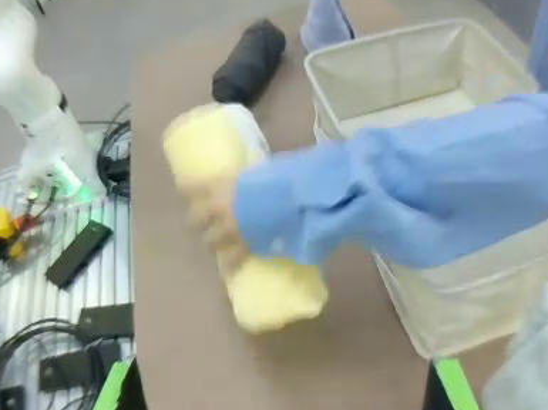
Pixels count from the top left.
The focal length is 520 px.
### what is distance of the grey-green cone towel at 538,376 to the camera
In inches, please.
14.8 inches

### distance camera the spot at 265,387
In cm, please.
57.0 centimetres

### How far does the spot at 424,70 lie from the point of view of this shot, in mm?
797 millimetres

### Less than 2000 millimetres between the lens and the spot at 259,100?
yes

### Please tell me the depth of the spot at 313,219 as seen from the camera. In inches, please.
15.8 inches

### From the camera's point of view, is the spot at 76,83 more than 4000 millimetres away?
no

